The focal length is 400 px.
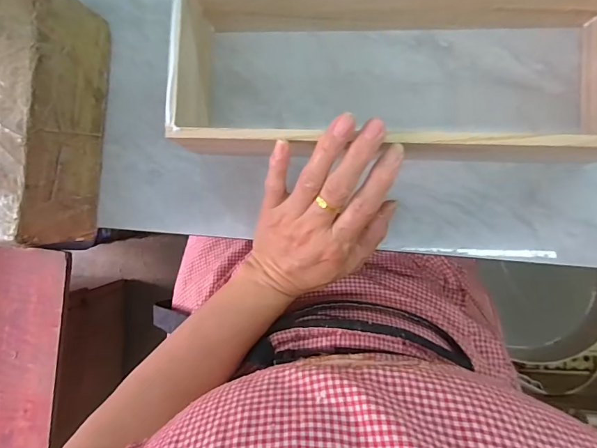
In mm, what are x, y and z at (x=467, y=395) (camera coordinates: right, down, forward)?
(86, 88, 220)

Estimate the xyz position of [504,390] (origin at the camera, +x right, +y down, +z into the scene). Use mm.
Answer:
(109, 89, 231)

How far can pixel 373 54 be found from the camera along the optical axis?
365 millimetres

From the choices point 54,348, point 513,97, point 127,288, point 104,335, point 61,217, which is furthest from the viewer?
point 127,288

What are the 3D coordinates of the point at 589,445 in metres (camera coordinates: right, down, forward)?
(0.140, 0.107, 0.213)

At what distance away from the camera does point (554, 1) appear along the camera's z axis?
321 millimetres

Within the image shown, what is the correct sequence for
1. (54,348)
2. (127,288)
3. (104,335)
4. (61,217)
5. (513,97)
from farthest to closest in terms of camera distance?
(127,288)
(104,335)
(54,348)
(513,97)
(61,217)

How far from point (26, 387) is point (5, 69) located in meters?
0.575

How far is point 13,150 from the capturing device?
280 mm

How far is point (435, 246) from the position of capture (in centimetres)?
36.9

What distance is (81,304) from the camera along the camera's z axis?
86.2 centimetres

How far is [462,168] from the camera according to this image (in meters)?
0.365

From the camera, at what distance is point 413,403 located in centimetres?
21.5

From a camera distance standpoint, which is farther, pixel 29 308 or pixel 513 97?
pixel 29 308

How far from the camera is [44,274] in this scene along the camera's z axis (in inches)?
24.43

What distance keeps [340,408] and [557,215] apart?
10.69 inches

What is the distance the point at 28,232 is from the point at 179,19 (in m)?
0.198

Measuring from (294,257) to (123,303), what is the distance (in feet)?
2.977

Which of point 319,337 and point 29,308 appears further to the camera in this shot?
point 29,308

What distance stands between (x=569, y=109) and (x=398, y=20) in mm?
164

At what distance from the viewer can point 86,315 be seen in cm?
88.7

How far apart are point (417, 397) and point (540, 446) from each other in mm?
55

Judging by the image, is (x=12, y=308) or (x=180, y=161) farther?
(x=12, y=308)
